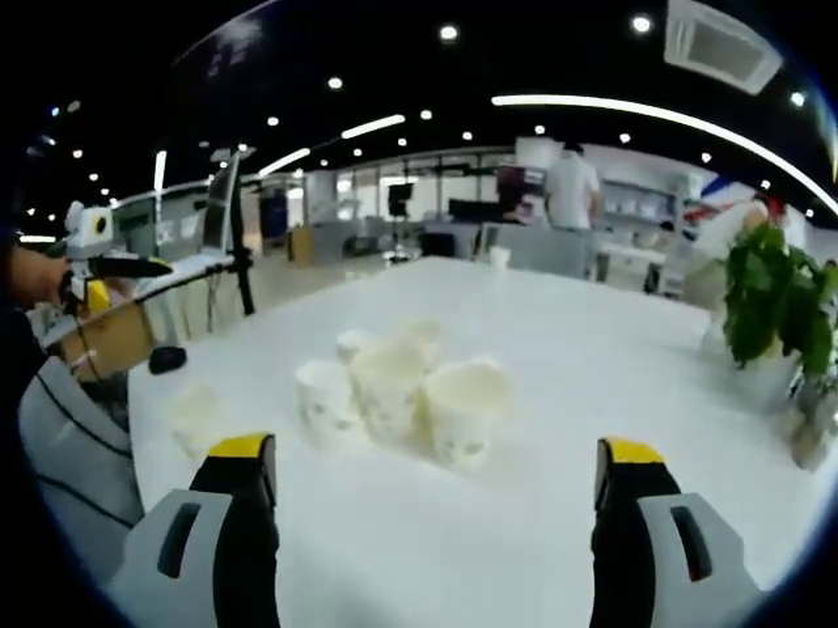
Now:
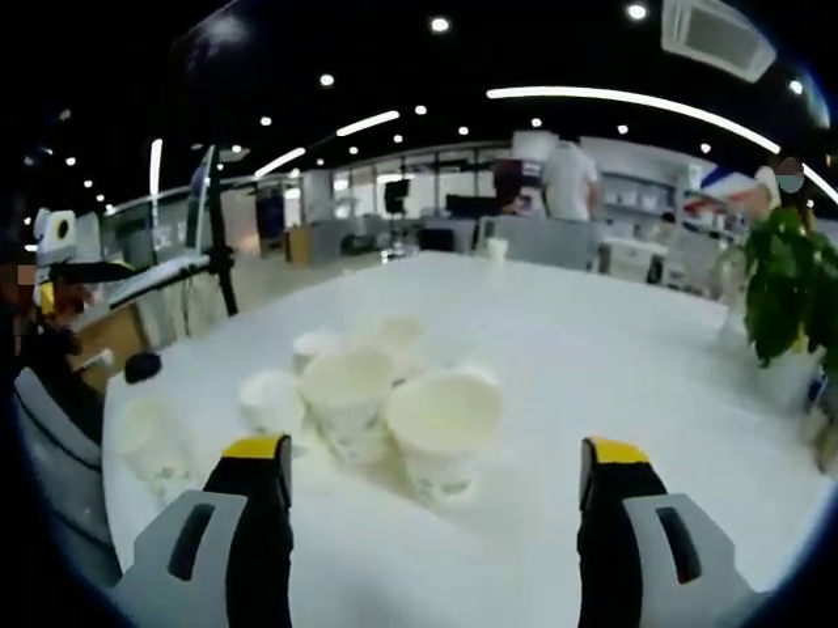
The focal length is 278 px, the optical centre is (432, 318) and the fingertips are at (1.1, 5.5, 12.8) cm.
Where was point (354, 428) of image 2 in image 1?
[394, 404]
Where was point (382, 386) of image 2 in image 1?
[417, 372]
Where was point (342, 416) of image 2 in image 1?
[384, 395]
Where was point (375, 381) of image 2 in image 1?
[410, 368]
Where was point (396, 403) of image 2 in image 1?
[429, 383]
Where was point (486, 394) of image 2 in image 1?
[500, 379]
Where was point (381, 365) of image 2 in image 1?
[414, 357]
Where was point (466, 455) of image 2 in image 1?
[485, 424]
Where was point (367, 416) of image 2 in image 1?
[405, 395]
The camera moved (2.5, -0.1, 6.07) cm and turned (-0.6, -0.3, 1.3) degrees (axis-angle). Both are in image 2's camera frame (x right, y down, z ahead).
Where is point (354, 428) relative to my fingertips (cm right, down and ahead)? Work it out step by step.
Match in image 1: (394, 404)
Lens distortion: too large to triangulate
Depth by eye ~ 18.3 cm
Right of the camera ~ -5.6 cm
Down from the camera ~ 7.9 cm
Offset = (right, down, depth) - fingertips = (-5.6, 7.9, 18.3) - (1.1, 5.5, 12.8) = (-6.7, 2.4, 5.5) cm
Would the fingertips close on that exact spot? no
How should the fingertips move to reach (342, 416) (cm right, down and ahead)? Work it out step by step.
Match in image 1: (384, 395)
Lens distortion: too large to triangulate
Depth by eye ~ 17.6 cm
Right of the camera ~ -6.2 cm
Down from the camera ~ 6.8 cm
Offset = (right, down, depth) - fingertips = (-6.2, 6.8, 17.6) - (1.1, 5.5, 12.8) = (-7.3, 1.3, 4.8) cm
Would the fingertips close on that exact spot? no
